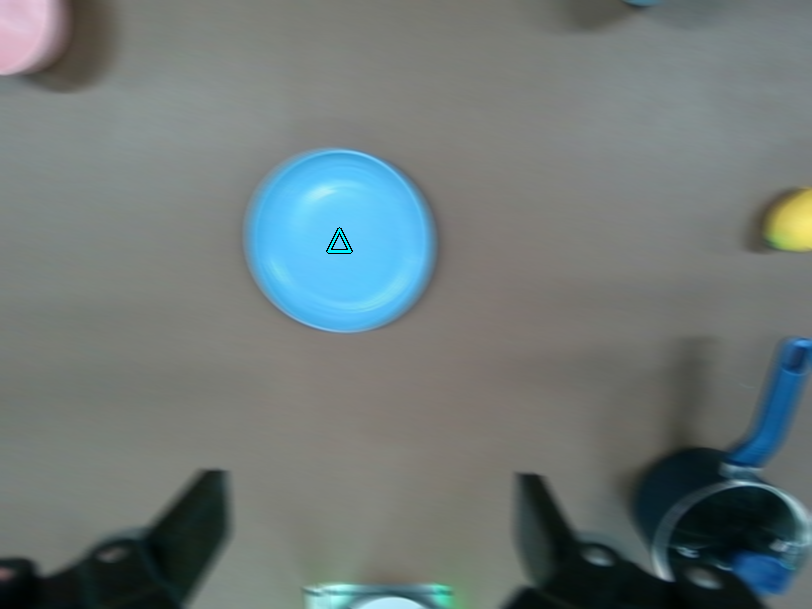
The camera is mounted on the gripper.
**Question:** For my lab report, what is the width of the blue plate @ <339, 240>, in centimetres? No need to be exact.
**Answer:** 20 centimeters

